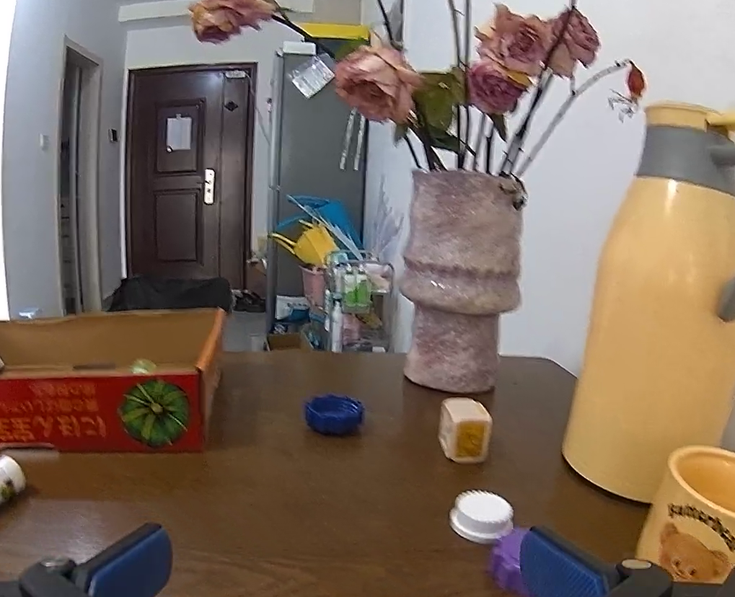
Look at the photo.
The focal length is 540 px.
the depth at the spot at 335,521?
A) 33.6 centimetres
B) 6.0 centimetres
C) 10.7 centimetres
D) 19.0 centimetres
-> A) 33.6 centimetres
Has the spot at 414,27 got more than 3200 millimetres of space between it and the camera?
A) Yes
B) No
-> B) No
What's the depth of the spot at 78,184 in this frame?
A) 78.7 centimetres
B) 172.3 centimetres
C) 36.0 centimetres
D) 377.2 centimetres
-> D) 377.2 centimetres
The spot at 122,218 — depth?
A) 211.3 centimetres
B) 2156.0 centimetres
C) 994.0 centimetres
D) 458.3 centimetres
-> D) 458.3 centimetres
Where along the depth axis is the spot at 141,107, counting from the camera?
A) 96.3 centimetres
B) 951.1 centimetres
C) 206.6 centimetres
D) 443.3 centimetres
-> D) 443.3 centimetres
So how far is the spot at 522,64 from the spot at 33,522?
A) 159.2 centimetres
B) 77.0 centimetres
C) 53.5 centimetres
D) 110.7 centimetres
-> C) 53.5 centimetres
